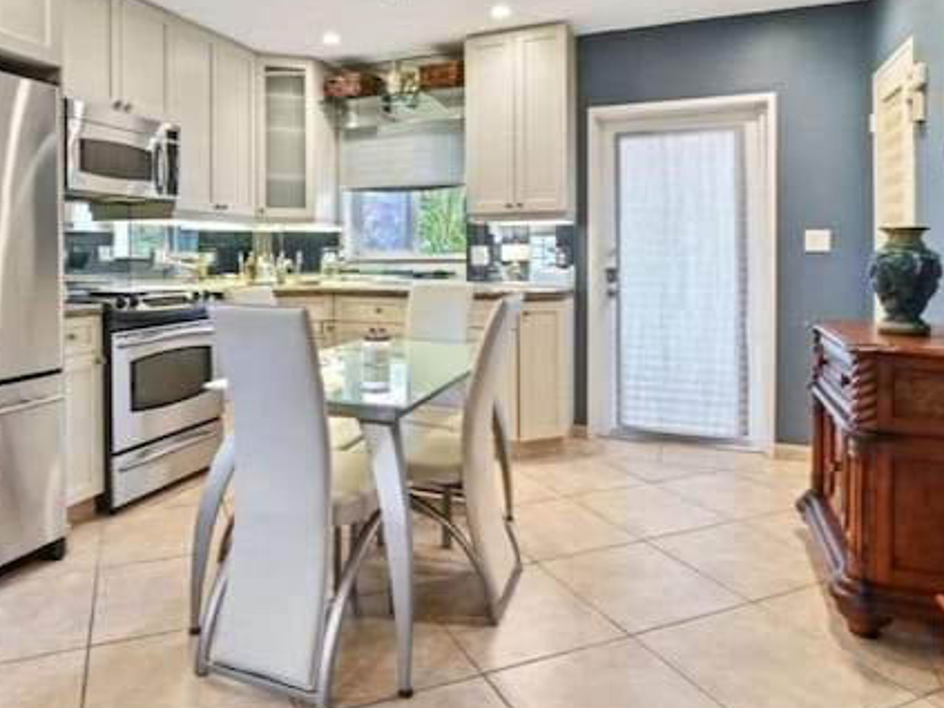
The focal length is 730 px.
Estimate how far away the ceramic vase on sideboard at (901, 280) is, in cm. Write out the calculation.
Opposite edges: (905, 226), (905, 335)
Physical size ≈ 34.9 cm
Size in pixels = 335 - 226 = 109 px
Depth = focal length * physical size / size in pixels = 730 * 34.9 / 109 = 233.7 cm
